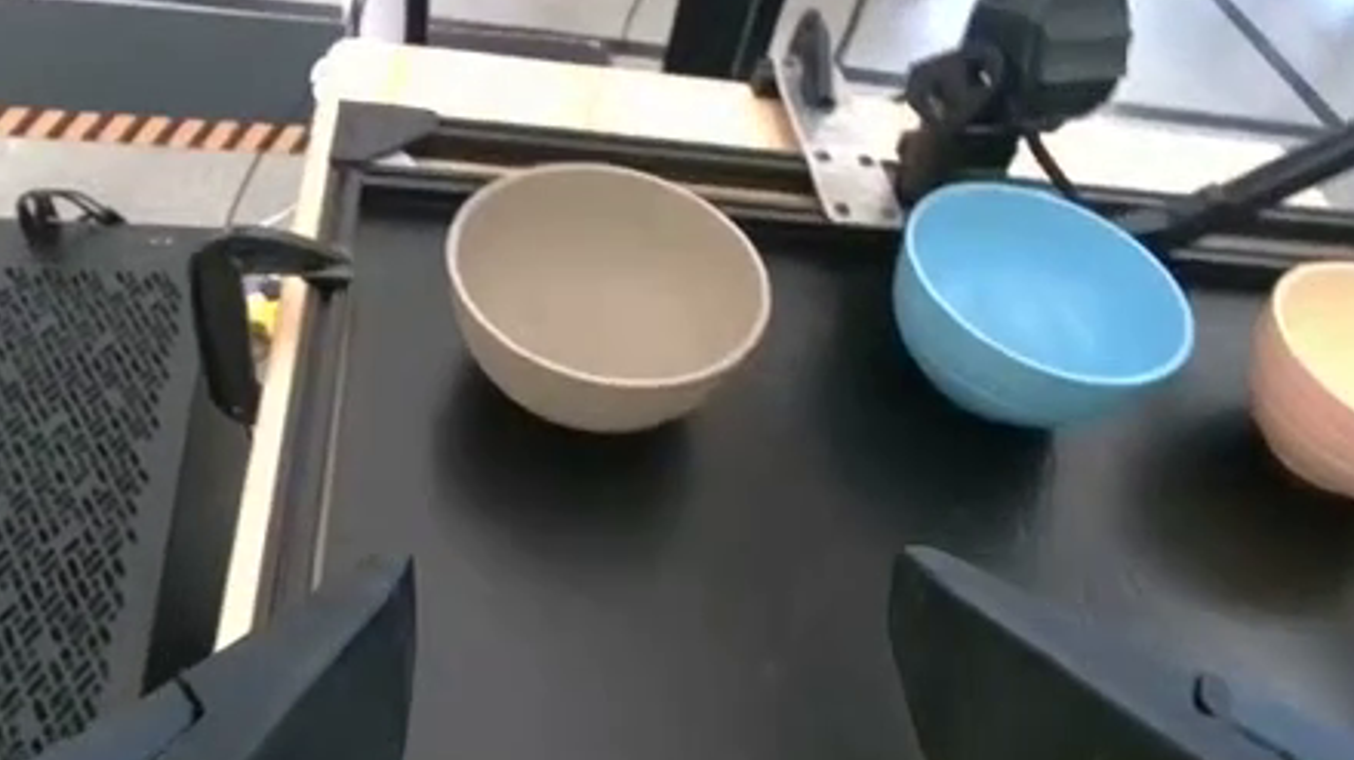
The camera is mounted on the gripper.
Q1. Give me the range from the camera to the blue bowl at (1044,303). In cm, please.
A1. ~55.1 cm

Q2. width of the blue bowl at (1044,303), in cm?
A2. ~15.0 cm

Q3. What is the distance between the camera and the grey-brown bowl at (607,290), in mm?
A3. ~513 mm

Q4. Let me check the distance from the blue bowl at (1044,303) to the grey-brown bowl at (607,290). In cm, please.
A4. ~24.7 cm

